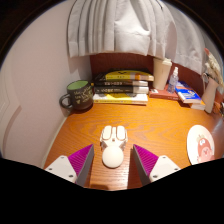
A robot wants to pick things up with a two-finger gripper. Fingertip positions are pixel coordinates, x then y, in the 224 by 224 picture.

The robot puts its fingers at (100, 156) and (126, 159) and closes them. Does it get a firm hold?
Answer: Yes

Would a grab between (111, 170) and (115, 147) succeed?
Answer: No

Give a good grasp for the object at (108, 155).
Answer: [[96, 145], [130, 141]]

